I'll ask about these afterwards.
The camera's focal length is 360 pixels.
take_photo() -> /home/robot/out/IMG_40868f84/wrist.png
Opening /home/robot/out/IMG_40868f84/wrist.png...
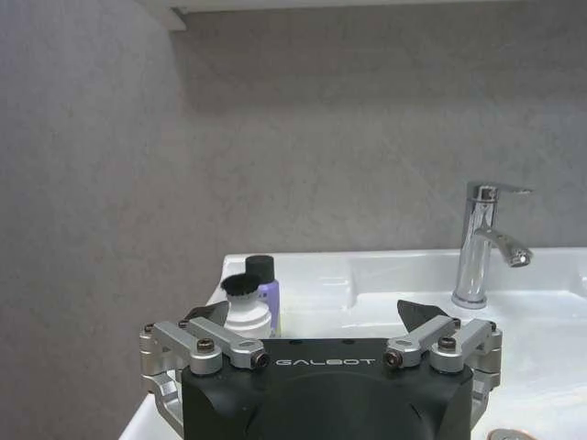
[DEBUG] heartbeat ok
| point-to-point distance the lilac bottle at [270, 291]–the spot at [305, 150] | 27cm |
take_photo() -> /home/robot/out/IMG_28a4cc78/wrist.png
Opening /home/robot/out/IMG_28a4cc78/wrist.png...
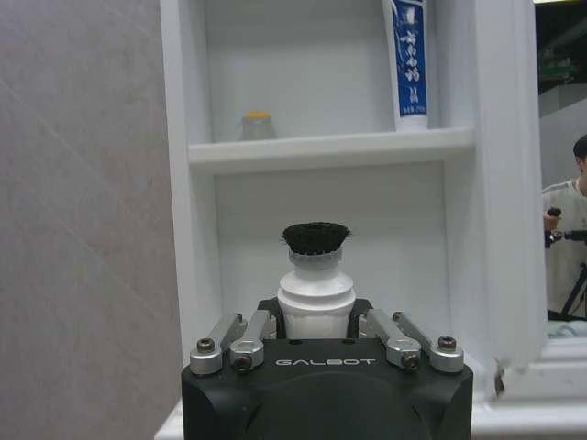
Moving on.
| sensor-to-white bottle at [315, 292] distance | 19cm |
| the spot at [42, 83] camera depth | 42cm |
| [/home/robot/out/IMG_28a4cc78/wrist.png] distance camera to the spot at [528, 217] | 29cm |
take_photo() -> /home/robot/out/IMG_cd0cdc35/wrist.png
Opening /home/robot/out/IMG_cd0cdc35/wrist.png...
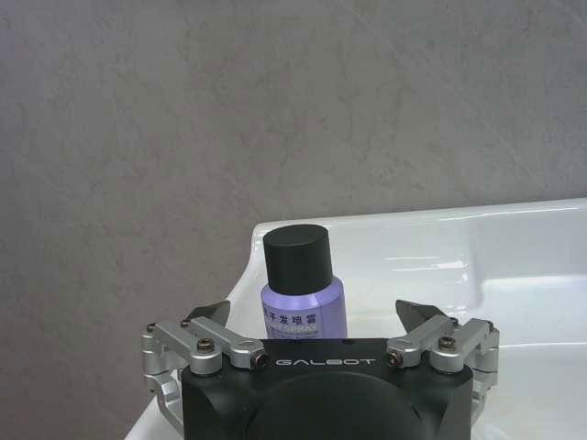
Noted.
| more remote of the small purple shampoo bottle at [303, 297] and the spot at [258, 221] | the spot at [258, 221] |
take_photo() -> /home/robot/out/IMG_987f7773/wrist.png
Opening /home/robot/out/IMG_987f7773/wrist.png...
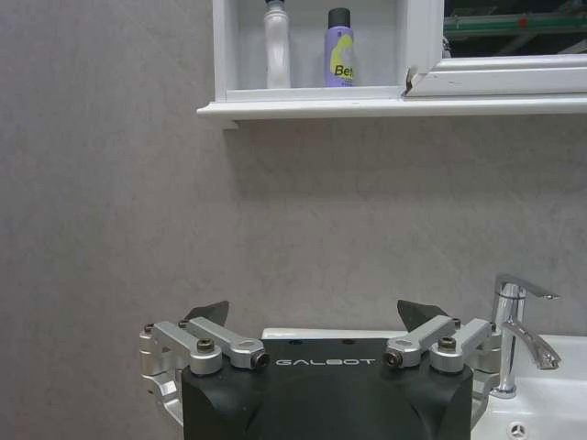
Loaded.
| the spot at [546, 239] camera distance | 61cm |
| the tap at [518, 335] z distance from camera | 51cm |
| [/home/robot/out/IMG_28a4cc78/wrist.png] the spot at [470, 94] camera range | 31cm |
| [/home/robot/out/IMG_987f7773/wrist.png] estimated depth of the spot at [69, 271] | 69cm |
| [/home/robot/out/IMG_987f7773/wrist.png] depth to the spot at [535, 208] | 60cm |
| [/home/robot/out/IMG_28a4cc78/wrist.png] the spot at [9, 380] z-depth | 43cm |
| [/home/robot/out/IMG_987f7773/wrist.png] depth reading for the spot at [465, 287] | 63cm |
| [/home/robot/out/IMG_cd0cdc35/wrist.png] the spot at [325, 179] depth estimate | 37cm |
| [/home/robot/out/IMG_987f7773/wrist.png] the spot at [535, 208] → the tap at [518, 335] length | 23cm |
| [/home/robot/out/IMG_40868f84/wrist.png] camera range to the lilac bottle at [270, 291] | 41cm |
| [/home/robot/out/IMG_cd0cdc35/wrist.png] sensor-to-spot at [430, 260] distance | 33cm |
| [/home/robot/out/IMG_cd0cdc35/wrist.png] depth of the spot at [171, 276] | 45cm |
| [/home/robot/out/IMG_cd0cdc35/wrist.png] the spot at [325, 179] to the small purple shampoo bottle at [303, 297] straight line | 22cm |
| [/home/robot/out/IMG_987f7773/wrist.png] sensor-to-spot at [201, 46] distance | 62cm |
